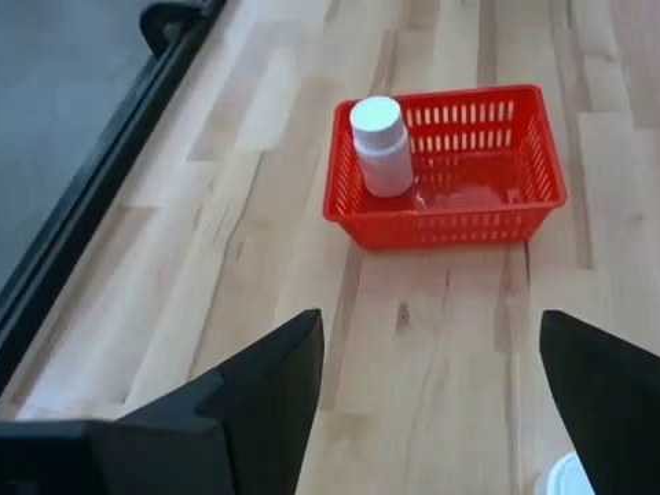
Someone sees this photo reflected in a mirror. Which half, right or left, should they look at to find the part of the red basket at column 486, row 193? Left
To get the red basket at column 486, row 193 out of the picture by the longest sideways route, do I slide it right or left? Left
